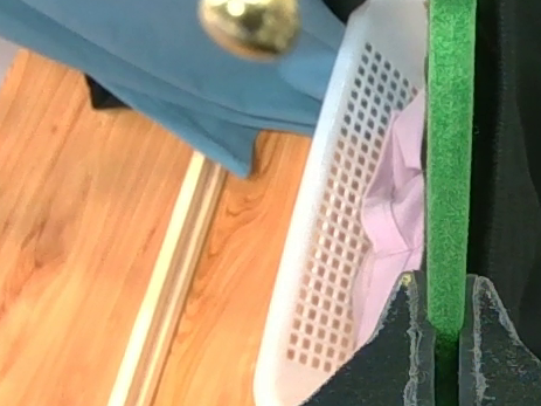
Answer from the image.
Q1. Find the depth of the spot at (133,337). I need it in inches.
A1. ~27.1 inches

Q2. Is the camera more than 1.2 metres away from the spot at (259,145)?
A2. No

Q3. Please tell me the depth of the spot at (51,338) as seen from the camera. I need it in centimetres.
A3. ~74.0 centimetres

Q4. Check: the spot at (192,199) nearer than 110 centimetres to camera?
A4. Yes

